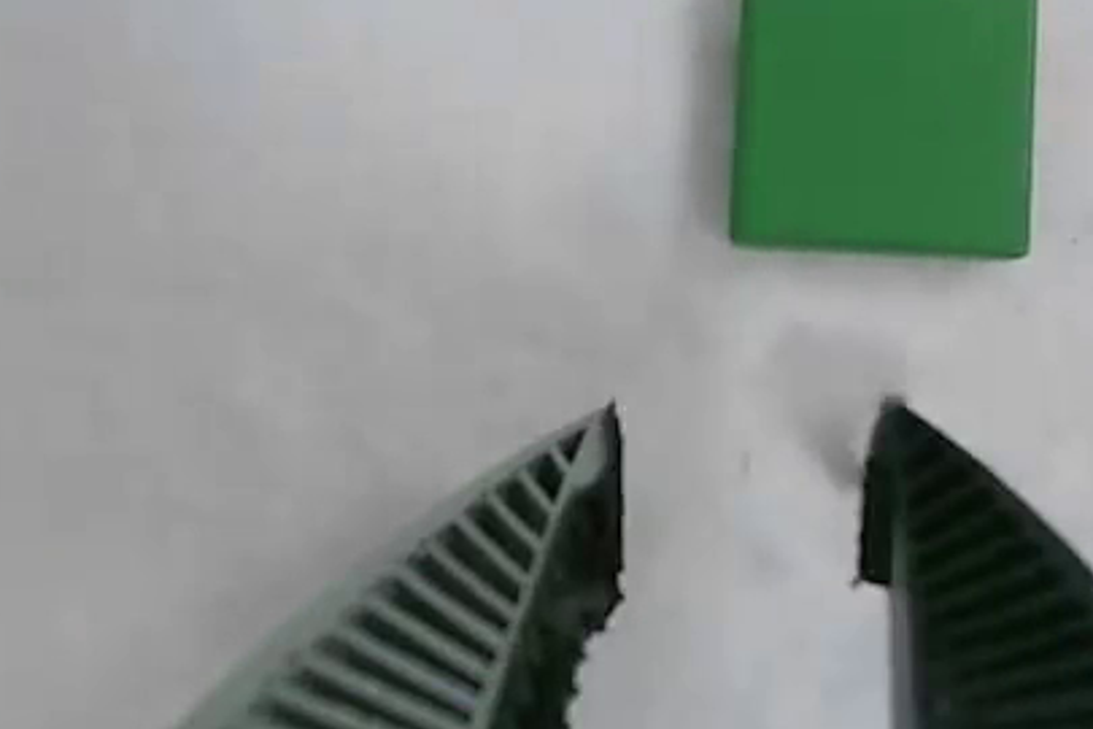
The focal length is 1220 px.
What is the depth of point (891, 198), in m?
0.141
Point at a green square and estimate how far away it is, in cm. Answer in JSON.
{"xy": [881, 106], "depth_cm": 14.2}
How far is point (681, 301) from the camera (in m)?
0.151
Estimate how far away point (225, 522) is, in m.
0.149
